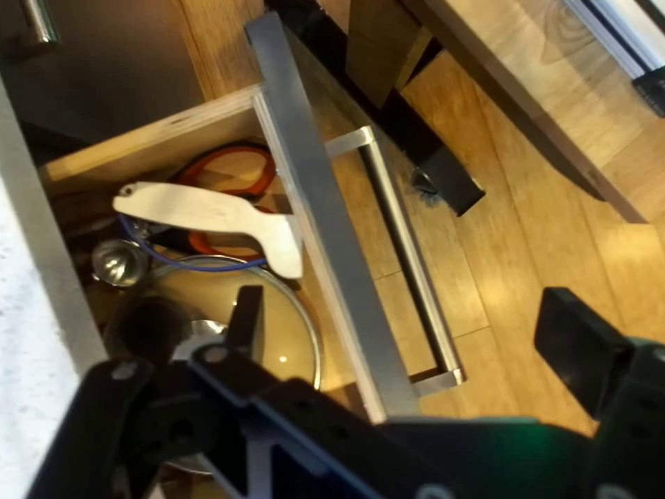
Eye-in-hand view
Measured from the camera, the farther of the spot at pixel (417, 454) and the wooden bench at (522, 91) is the wooden bench at (522, 91).
